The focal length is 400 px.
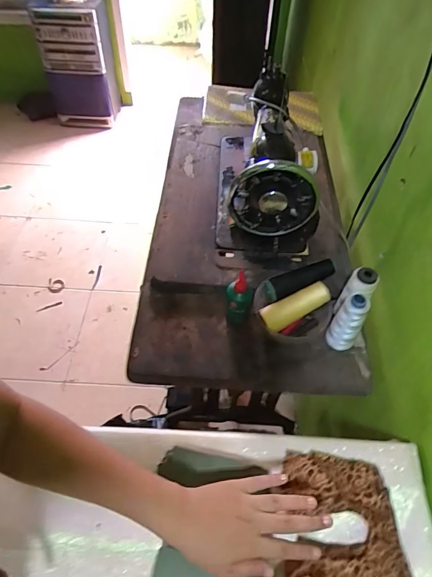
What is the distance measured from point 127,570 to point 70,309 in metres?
1.164

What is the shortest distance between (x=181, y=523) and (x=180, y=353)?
0.290 metres

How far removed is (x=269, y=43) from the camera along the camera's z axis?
221.5 centimetres

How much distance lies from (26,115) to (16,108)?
65mm

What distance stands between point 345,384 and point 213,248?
1.095 feet

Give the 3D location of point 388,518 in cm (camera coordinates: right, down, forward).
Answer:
(20.8, 27.7, 48.0)

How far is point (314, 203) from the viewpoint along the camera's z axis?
2.001 feet

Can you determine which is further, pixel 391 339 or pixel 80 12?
pixel 80 12

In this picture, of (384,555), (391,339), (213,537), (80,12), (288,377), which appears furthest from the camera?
(80,12)

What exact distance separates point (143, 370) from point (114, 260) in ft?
3.756

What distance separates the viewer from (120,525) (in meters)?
0.497

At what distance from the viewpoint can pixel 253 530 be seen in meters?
0.396

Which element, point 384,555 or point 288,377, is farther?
point 288,377

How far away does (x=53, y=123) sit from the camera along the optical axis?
89.64 inches

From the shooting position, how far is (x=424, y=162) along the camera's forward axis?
60.1 centimetres

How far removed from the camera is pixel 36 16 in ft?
6.018

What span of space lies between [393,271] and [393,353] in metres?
0.142

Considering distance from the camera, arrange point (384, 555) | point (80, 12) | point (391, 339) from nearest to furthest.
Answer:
point (384, 555)
point (391, 339)
point (80, 12)

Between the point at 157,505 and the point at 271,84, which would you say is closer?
the point at 157,505

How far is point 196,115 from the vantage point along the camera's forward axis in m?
1.071

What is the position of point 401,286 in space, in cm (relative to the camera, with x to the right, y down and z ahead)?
(30.9, -0.4, 66.3)

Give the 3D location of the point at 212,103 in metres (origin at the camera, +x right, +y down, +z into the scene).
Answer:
(-0.009, -0.490, 1.057)

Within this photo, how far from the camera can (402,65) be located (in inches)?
27.50
